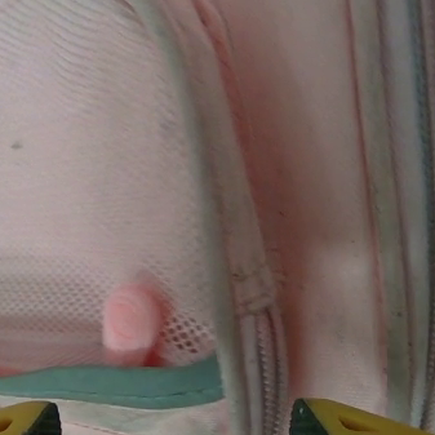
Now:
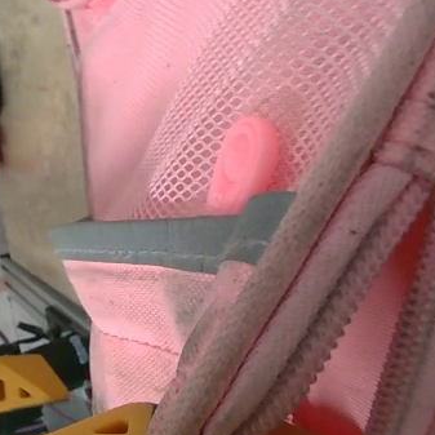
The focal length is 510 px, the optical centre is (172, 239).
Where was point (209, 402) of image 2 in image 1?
moved
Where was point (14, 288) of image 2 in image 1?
out of view
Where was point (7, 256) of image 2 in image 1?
out of view
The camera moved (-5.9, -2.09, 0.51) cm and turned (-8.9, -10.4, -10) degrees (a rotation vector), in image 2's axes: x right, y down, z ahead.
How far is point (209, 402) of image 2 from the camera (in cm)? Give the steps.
Match in image 1: it moved, so can't triangulate
Depth by eye ≈ 6.9 cm
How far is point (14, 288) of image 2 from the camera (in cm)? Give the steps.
Match in image 1: out of view, so can't triangulate
Depth by eye ≈ 80.9 cm
